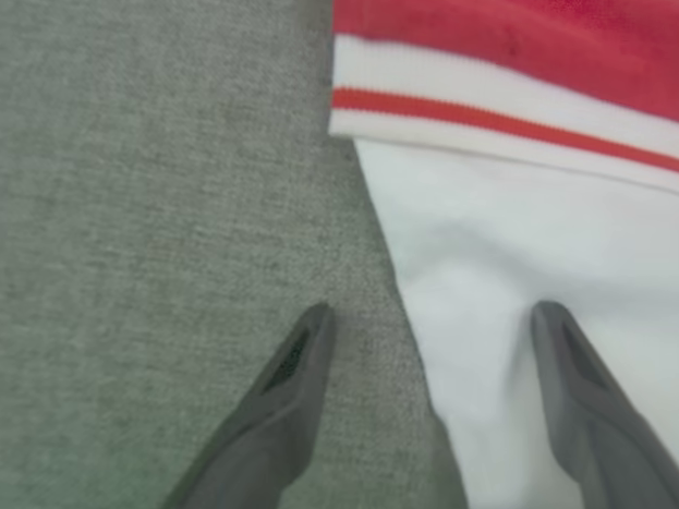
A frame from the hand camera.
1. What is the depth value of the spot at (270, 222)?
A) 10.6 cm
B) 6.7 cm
A)
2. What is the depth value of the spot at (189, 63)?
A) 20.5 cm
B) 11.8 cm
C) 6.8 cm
B)
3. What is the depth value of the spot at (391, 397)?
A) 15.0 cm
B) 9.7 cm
B)
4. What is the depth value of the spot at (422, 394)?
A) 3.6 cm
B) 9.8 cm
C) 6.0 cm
B)
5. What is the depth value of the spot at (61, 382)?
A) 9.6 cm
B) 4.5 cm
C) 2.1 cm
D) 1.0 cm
A)
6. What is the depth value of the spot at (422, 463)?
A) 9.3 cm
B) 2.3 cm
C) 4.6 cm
A)
